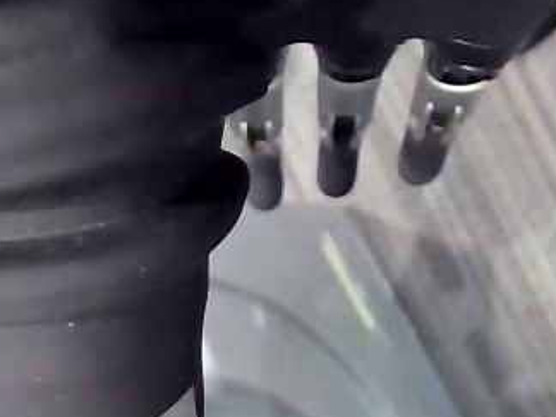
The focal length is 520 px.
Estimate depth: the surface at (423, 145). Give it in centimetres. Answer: 16.2 centimeters
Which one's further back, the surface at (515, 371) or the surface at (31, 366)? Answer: the surface at (515, 371)
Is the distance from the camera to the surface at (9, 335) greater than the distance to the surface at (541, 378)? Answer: nope
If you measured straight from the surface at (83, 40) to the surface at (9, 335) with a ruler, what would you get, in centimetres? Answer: 3.8 centimeters
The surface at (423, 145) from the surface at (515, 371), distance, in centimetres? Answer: 50.8 centimeters
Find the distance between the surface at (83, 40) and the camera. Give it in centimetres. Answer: 5.1 centimeters
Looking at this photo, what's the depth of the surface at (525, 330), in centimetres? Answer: 55.9 centimeters
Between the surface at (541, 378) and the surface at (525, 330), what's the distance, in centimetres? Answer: 5.7 centimeters
